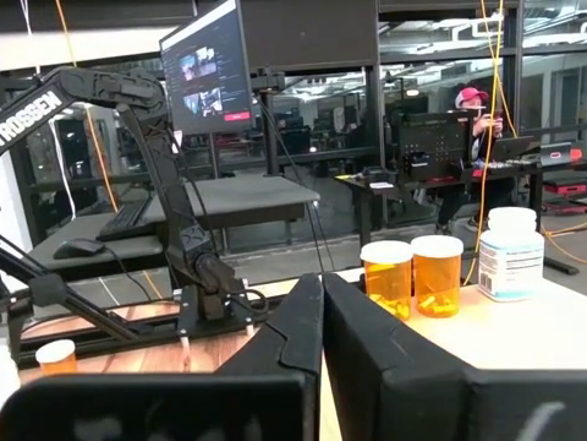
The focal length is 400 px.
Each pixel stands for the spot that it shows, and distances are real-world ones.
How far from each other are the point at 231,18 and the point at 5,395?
0.870m

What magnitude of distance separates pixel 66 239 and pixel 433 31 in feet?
12.152

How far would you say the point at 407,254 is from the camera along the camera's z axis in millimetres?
347

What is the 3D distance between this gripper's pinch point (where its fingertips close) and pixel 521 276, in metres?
0.325

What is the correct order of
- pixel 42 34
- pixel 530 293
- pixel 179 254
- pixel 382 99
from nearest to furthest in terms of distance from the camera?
pixel 530 293 → pixel 179 254 → pixel 42 34 → pixel 382 99

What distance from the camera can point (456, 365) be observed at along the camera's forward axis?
57mm

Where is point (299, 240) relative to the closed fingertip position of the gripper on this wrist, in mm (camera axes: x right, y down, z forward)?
(40, 163, 3473)

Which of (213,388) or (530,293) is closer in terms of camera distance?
(213,388)

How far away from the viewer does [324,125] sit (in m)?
3.590

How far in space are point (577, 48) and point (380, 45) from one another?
2.017 meters

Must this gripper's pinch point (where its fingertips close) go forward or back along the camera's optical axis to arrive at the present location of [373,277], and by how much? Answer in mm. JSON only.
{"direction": "forward", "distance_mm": 241}

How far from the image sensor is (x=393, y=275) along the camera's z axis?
341 millimetres

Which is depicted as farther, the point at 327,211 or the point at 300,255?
the point at 327,211

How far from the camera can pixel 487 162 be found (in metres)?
2.362

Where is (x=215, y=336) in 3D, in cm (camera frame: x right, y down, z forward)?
(-12.6, 18.7, 64.0)

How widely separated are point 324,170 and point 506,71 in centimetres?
206.1

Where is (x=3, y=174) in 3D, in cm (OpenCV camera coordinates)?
(-232.3, -36.7, 309.8)

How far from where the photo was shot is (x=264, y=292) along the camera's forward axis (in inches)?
30.72

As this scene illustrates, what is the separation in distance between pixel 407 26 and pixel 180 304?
369.8 cm

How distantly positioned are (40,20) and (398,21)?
295.3cm

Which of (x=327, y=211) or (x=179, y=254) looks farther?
(x=327, y=211)

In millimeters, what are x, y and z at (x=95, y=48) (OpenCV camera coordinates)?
(-1552, -1350, 3058)

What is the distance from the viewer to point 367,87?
11.770 feet

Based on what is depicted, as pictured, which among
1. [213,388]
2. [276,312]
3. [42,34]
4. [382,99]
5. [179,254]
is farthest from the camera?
[382,99]

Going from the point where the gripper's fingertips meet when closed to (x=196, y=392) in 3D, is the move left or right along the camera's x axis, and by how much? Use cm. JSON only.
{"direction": "left", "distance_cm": 1.7}

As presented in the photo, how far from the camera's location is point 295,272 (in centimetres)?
301.7

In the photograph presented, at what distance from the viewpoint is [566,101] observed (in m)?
3.994
